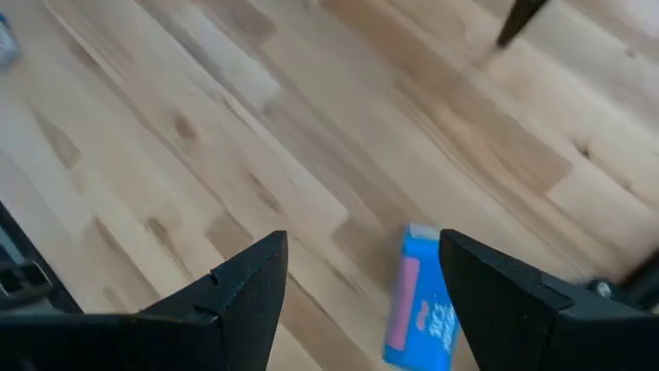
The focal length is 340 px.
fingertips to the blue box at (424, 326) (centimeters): 10.9
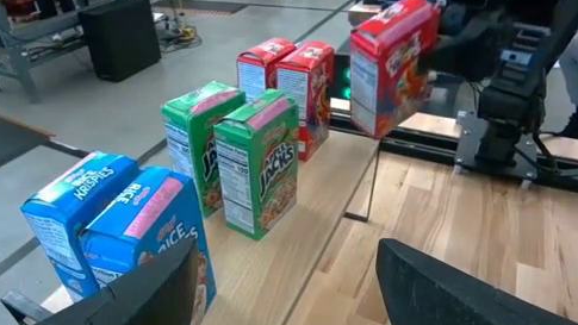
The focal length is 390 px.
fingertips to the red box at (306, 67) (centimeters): 34.1
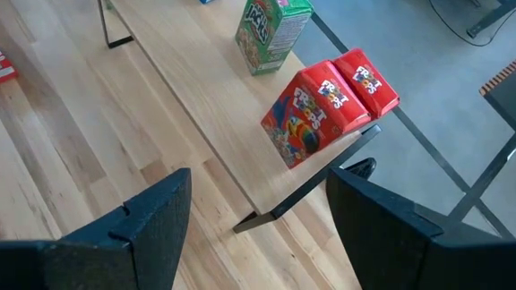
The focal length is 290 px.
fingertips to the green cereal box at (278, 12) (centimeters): 25.8
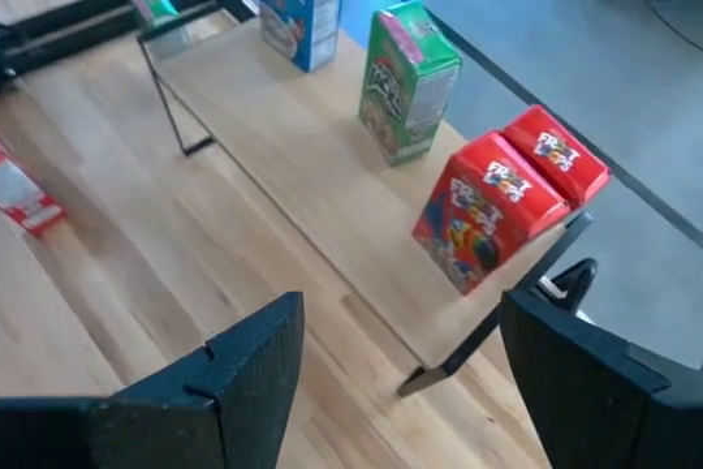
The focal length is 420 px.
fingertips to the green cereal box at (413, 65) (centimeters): 24.6
